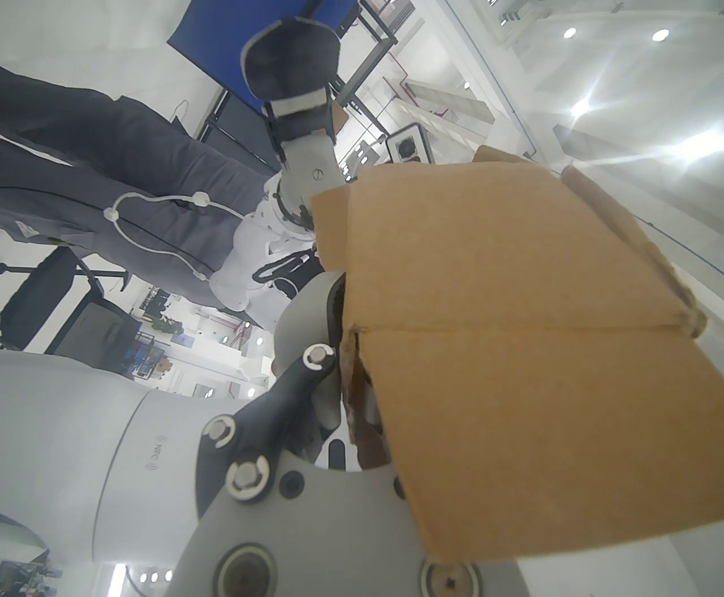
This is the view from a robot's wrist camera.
Question: Depth-wise, the surface at (443, 63) or the carton at (509, 317): which comes first?
Answer: The carton at (509, 317)

Question: The surface at (405, 107) — depth?
Answer: 6467 mm

Question: Is the surface at (169, 481) nearer to the camera than the surface at (493, 111), or the other way round?
Answer: The surface at (169, 481)

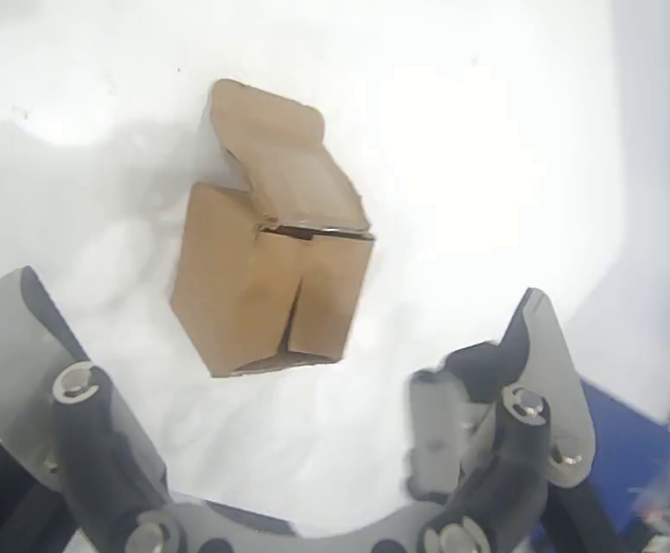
Question: Depth-wise, the surface at (97, 0) or the surface at (246, 41): which comes first?
Answer: The surface at (97, 0)

Question: The carton at (268, 282) — depth?
Answer: 205 mm

Question: Is the surface at (395, 291) nearer to the camera than the surface at (629, 516), or the other way round?
Answer: The surface at (395, 291)

